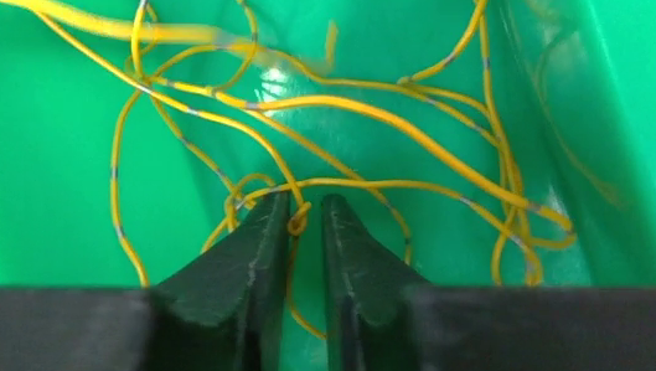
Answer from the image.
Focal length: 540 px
The camera is separated from the spot at (304,92) by 14.9 centimeters.
The camera is separated from the spot at (299,359) by 16.0 centimeters.
The camera is separated from the spot at (125,173) by 13.0 centimeters.
The camera is separated from the spot at (211,302) by 7.5 centimeters.
